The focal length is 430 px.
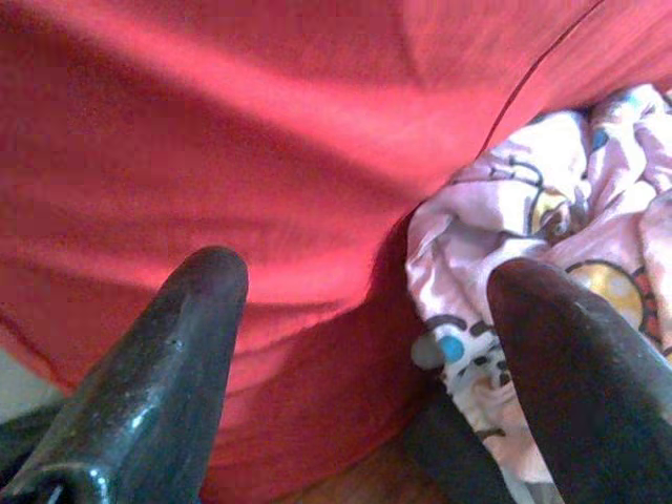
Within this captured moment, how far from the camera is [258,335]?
11.62 inches

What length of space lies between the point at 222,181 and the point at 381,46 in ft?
0.21

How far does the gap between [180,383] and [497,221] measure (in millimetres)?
337

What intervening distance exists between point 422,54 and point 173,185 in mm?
91

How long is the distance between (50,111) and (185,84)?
1.18 inches

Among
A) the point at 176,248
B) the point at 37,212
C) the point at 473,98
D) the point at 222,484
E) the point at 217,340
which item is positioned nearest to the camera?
the point at 217,340

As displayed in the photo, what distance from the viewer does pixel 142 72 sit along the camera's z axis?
9.3cm

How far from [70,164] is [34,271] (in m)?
0.05

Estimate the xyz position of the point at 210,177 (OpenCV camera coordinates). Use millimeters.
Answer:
(-39, -23, 131)

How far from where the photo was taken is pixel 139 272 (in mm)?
157

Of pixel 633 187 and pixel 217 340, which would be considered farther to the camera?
pixel 633 187

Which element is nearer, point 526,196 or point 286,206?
point 286,206

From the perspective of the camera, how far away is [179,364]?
62 mm

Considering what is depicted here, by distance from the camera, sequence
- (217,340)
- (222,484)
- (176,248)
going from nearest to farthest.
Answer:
(217,340), (176,248), (222,484)

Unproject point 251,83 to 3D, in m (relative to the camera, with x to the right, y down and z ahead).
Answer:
(-0.022, -0.044, 0.110)

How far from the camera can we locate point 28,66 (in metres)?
0.08

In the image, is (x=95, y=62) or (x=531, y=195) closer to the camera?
(x=95, y=62)

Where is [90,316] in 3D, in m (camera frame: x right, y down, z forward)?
(-0.104, 0.028, 0.179)

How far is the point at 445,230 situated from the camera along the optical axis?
0.38m

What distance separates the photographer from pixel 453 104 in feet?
0.61

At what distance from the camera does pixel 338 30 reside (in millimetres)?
113

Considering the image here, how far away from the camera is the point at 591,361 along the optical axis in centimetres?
6.4

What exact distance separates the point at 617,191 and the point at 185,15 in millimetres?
398
